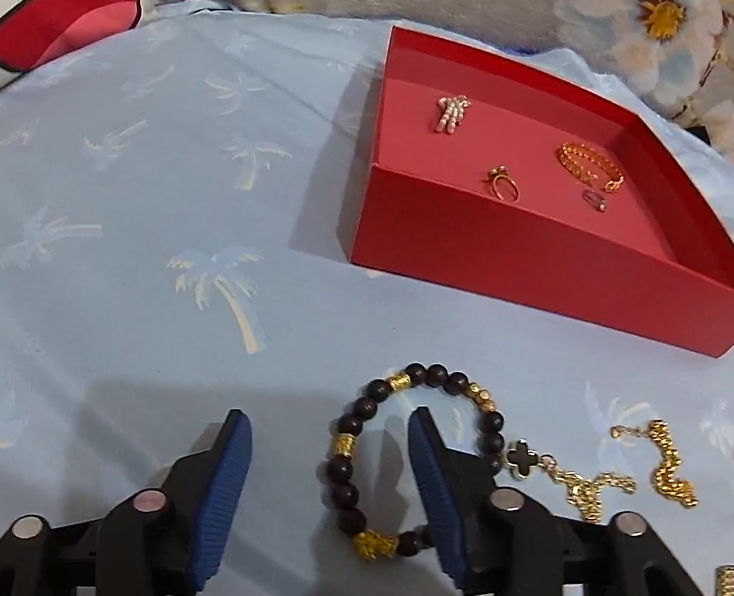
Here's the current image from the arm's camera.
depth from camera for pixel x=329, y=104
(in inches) 10.8 in
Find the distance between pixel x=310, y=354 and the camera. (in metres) 0.148 m
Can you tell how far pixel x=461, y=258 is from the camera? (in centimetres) 17.2 cm
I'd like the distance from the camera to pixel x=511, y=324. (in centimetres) 17.9 cm
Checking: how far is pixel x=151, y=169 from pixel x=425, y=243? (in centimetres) 14.7 cm
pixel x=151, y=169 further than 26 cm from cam no
